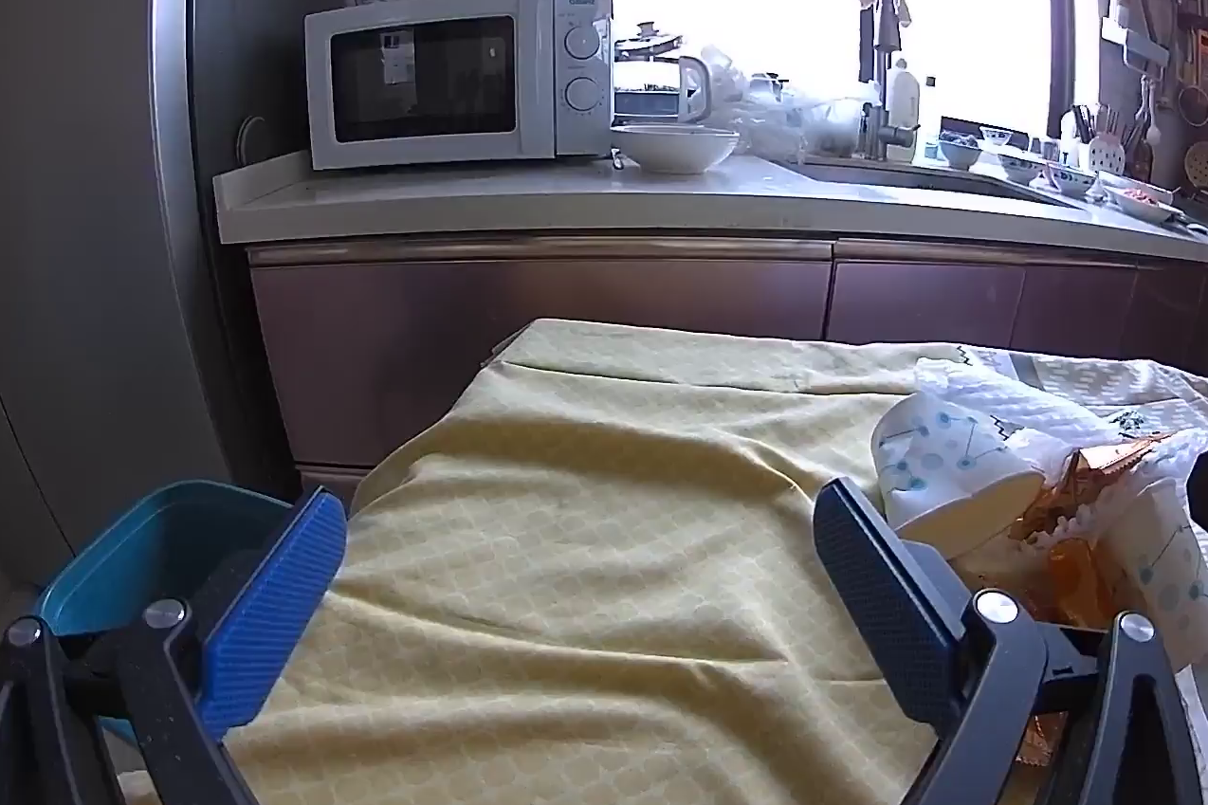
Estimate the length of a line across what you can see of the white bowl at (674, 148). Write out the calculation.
Actual span ≈ 15.9 cm
Edge pixels: (618, 148), (734, 148)
Span in pixels = 734 - 618 = 116 px
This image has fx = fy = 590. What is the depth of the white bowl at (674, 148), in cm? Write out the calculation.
Depth = focal length · actual span / span in pixels = 590 · 15.9 / 116 = 80.9 cm
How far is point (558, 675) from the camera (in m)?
0.186
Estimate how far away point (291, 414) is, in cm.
72.1
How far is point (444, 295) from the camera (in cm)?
65.6
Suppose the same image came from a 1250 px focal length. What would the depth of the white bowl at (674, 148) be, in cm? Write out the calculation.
Depth = focal length · actual span / span in pixels = 1250 · 15.9 / 116 = 171.3 cm
